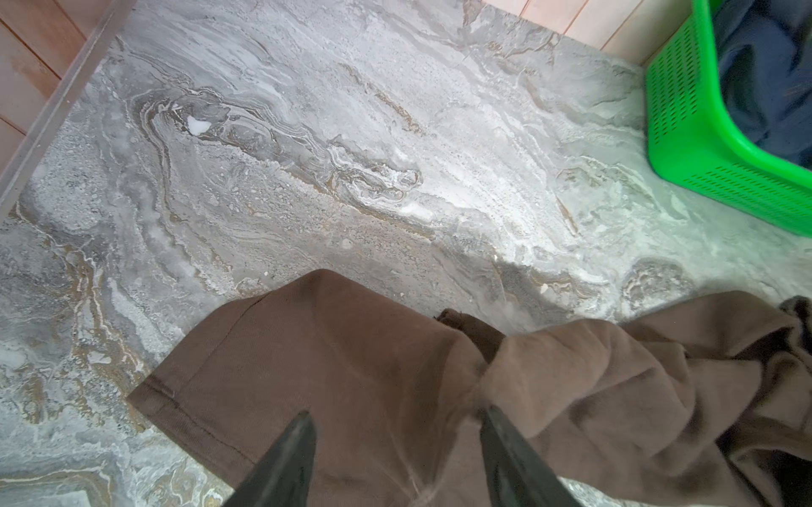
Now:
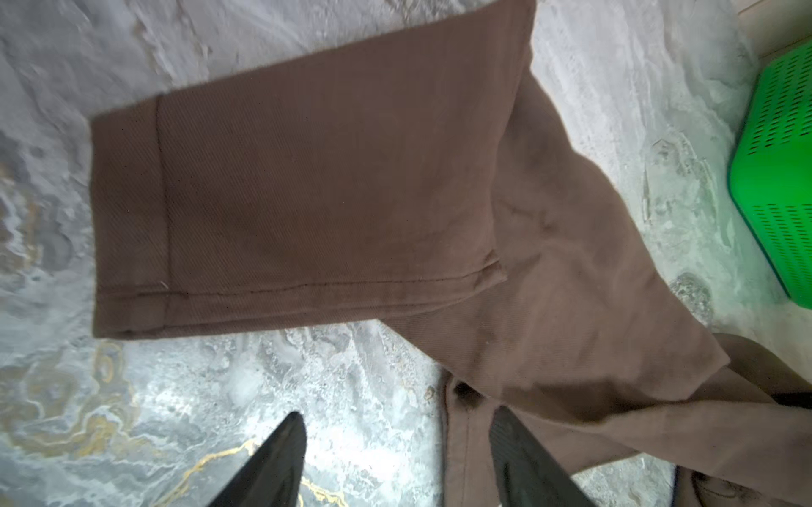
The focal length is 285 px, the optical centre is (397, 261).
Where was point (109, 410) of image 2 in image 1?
[214, 489]
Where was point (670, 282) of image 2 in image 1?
[623, 274]
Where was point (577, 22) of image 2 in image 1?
[455, 132]
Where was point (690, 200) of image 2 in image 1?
[616, 200]
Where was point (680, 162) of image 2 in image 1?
[591, 177]
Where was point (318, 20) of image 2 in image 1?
[283, 223]
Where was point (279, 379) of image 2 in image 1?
hidden
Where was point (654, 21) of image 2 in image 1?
[520, 97]
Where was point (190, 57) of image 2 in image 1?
[222, 275]
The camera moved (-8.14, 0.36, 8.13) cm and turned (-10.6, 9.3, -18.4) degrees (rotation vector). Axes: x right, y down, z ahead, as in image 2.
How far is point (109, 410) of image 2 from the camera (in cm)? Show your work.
Match in image 1: (214, 489)
Lens distortion: small, but non-square pixels can throw off triangulation
Depth ≈ 12.6 cm
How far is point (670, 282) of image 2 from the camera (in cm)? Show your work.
Match in image 1: (623, 274)
Lens distortion: small
Corrected for the turn = (623, 274) rotated by (10.6, -9.3, 18.4) degrees = (549, 279)
Parallax in x = 549 − 670 = -121 px
Pixels from centre = 549 − 397 = 152 px
Depth = (focal length × move right − pixels from centre × move ahead) ÷ parallax = (285 × (-8.14) − 152 × 8.13) ÷ (-121) = (-2319.9 − 1235.76) ÷ (-121) = -3555.66 ÷ (-121) = 29.4 cm
